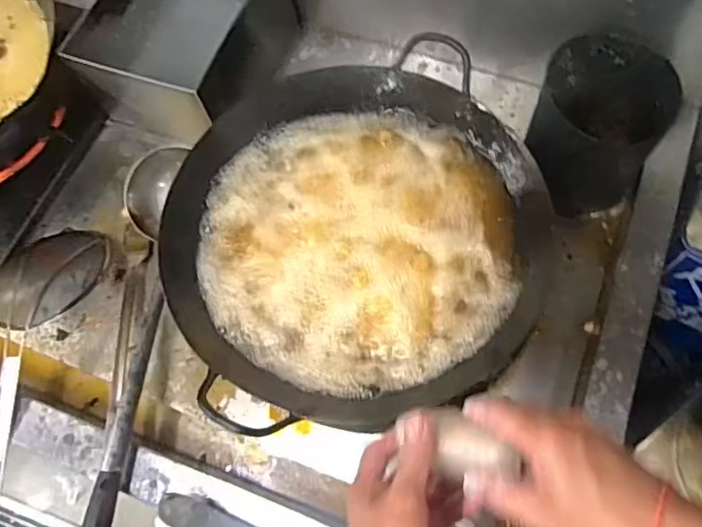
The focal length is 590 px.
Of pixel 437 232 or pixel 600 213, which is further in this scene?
pixel 600 213

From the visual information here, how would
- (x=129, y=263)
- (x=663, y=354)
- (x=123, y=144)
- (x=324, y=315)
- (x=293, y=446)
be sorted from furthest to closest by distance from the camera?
(x=663, y=354)
(x=123, y=144)
(x=129, y=263)
(x=293, y=446)
(x=324, y=315)

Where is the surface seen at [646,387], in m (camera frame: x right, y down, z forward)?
(0.607, 0.254, 1.176)

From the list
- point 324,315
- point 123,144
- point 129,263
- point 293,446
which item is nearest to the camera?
point 324,315

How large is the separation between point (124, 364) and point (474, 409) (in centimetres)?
48.8

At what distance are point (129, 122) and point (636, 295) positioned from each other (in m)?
0.76

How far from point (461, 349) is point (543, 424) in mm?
267

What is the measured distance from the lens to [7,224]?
2.847 ft

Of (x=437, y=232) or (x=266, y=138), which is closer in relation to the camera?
(x=437, y=232)

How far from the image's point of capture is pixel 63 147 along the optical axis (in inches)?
35.84

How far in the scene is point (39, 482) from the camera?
150.4cm

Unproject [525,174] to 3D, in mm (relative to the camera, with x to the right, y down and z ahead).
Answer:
(208, -106, 690)

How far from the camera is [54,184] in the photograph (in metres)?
0.90

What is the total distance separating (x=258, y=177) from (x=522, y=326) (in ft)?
1.25

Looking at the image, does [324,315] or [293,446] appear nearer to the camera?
[324,315]

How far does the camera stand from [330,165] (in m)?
0.74

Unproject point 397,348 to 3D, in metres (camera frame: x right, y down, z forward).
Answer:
(0.051, 0.093, 0.642)

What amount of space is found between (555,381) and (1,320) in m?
0.70

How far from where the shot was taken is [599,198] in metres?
0.73

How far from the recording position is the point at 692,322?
3.247 feet

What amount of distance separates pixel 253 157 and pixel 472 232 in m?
0.29

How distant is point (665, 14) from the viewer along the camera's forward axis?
2.395ft

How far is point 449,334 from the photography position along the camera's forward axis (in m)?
0.65
